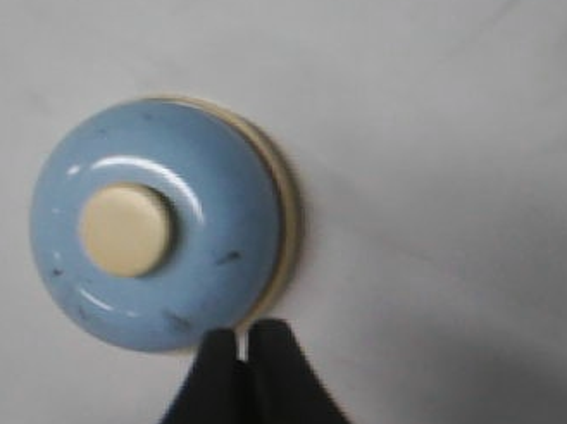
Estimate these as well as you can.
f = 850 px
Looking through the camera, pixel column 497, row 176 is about 21.5 centimeters away.
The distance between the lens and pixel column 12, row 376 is 22.6 centimeters.
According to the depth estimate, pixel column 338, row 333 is 21.9 centimeters from the camera.
